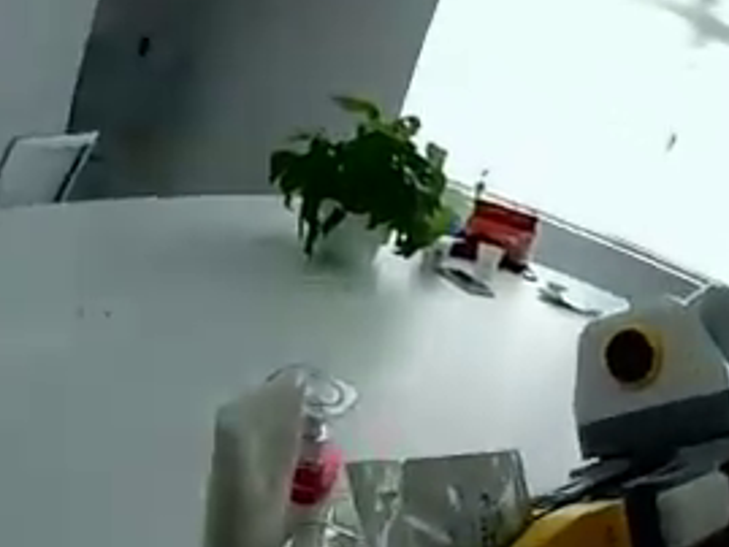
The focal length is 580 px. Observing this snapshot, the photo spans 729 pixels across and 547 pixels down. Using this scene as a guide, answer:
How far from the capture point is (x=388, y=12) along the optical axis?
100.57 inches

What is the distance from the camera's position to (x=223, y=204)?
4.987 feet

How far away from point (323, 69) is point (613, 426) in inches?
107.54

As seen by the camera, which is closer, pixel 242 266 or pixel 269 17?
pixel 242 266

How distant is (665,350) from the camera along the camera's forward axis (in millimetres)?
210

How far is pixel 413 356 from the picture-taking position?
2.579 feet

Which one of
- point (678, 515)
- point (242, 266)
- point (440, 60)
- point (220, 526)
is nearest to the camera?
point (678, 515)

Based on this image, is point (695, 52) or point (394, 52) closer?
point (695, 52)

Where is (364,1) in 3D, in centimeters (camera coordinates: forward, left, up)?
(258.8, 3.2, 134.5)

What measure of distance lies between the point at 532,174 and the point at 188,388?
85.06 inches

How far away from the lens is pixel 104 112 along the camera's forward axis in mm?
3205

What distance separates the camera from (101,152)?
10.664 ft

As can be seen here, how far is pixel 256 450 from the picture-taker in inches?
7.45

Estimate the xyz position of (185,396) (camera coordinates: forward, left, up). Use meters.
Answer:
(0.526, 0.175, -0.113)

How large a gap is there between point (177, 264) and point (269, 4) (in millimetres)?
2334

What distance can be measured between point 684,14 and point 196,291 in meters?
2.33

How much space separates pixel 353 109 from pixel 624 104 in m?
1.57

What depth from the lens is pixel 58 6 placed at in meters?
2.38

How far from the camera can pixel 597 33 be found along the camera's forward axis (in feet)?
7.28

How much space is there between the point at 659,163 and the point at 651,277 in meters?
0.50

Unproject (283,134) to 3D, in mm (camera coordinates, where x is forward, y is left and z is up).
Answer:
(2839, 417, 716)

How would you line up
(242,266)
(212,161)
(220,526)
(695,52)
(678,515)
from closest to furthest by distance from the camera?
1. (678,515)
2. (220,526)
3. (242,266)
4. (695,52)
5. (212,161)
